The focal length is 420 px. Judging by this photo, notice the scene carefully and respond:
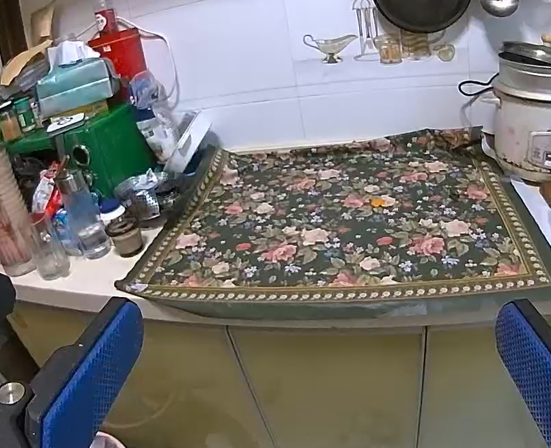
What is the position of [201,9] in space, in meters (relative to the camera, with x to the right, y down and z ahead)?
(-0.196, -0.525, 0.938)

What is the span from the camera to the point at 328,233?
0.761 meters

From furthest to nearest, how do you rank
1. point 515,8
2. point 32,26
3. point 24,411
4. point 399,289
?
point 32,26, point 515,8, point 399,289, point 24,411

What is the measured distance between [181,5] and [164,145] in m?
0.364

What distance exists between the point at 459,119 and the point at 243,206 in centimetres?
56.7

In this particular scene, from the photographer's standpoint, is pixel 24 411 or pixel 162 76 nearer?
pixel 24 411

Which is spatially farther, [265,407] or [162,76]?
[162,76]

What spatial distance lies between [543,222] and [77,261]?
923 mm

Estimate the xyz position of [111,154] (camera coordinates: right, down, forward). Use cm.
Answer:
(-37.9, -15.3, 90.5)

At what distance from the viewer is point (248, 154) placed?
1108 mm

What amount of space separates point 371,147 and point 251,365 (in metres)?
0.598

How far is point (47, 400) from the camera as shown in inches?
3.09

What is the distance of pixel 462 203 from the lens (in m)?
0.760

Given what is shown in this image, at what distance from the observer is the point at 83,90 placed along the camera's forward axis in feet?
2.884

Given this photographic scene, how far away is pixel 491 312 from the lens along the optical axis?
21.54 inches

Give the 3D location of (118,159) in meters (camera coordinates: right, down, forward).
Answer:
(-0.369, -0.144, 0.928)

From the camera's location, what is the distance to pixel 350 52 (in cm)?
92.4

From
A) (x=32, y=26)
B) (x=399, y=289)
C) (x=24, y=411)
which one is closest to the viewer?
(x=24, y=411)

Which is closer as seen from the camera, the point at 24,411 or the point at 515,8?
the point at 24,411

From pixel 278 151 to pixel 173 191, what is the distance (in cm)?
30.9

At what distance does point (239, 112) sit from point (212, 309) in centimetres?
59.2

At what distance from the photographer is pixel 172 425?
97.3 cm

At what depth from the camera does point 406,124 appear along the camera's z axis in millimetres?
986
